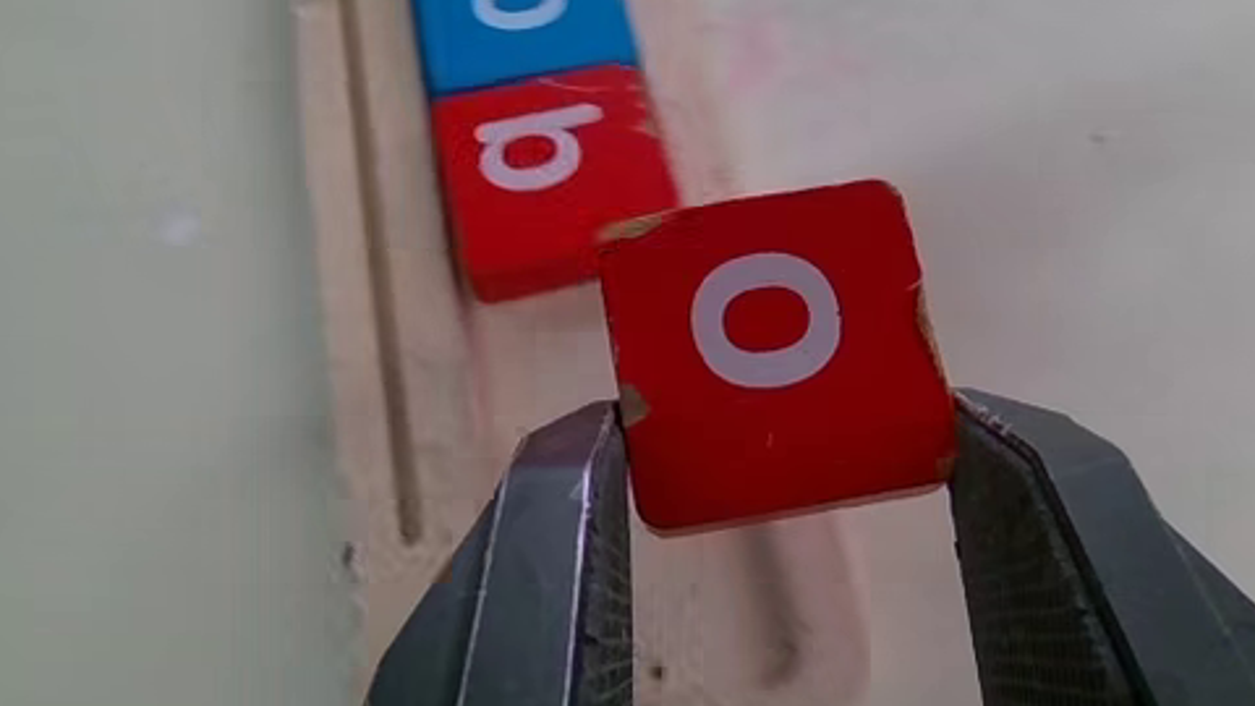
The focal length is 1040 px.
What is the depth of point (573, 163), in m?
0.152
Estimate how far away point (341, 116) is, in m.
0.161
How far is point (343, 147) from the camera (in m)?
0.158
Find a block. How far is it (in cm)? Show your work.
Position in the image: (783, 385)
Edges: (751, 200), (803, 509)
Apparent span = sqrt((803 - 751)^2 + (509 - 200)^2) = 313 px
Real span: about 3.1 cm
Depth = focal length * real span / apparent span = 1040 * 3.1 / 313 = 10.3 cm
